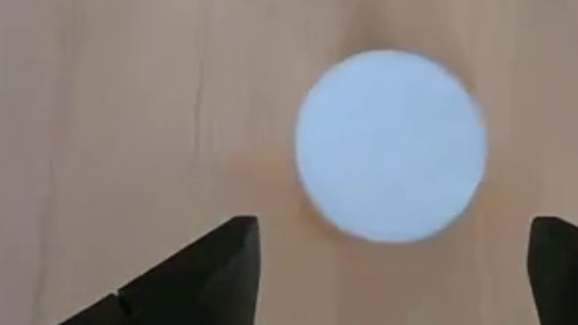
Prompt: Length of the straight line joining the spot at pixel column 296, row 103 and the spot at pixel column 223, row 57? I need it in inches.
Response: 1.2

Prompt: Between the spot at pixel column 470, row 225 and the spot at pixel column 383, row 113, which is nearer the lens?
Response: spot at pixel column 383, row 113

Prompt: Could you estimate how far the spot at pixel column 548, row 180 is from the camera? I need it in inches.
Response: 8.6

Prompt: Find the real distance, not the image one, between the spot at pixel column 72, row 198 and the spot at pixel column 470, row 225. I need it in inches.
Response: 5.3

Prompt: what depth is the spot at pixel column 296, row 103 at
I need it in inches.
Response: 8.7

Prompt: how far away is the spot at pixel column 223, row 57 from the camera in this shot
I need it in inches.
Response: 8.7

